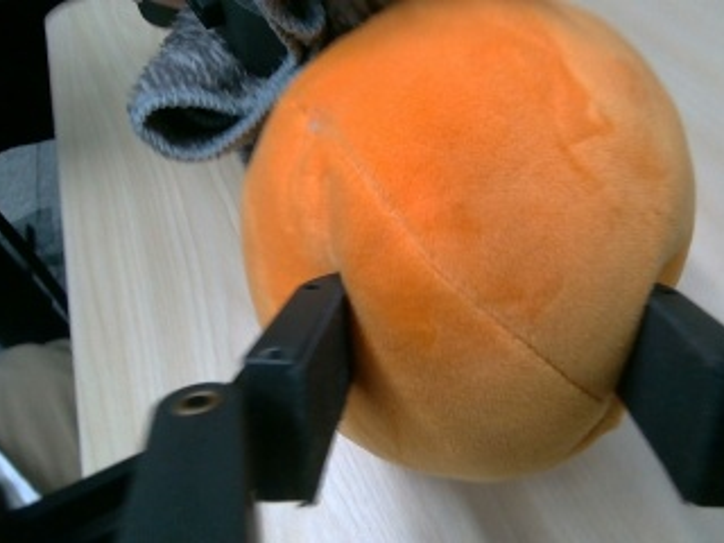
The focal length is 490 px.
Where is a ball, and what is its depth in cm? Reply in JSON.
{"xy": [464, 227], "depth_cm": 7.8}
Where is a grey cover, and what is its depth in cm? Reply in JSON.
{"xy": [197, 87], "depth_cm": 12.2}
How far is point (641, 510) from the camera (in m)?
0.145
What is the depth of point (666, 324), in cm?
7.6
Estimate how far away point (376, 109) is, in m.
0.101
